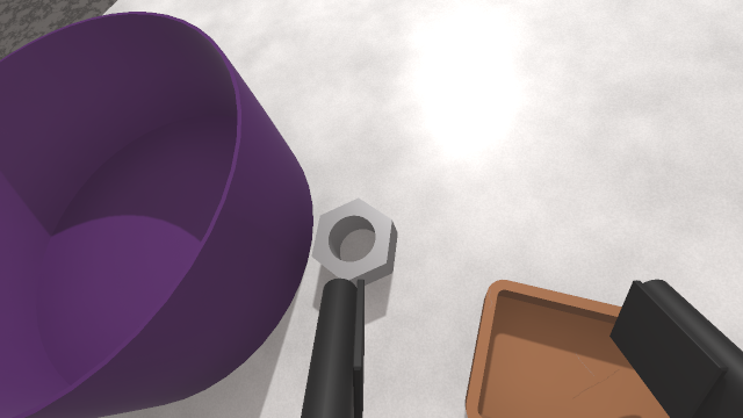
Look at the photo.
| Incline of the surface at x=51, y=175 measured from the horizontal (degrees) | 88 |
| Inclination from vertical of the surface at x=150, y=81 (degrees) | 2 |
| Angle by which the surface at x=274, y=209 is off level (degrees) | 88 |
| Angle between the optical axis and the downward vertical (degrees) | 26 |
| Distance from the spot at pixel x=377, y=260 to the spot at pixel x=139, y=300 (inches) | 5 |
